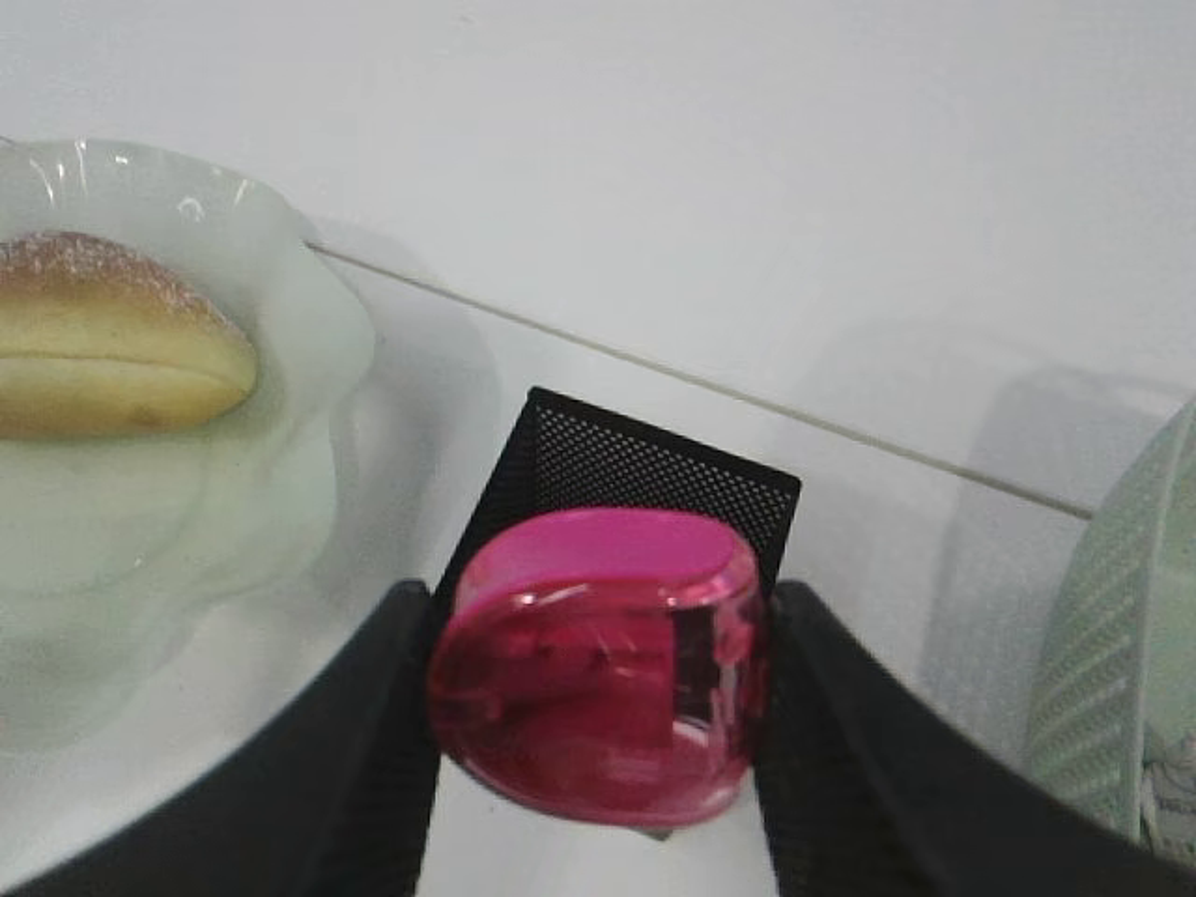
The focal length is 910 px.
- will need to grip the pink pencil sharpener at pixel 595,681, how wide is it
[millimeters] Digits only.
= 38
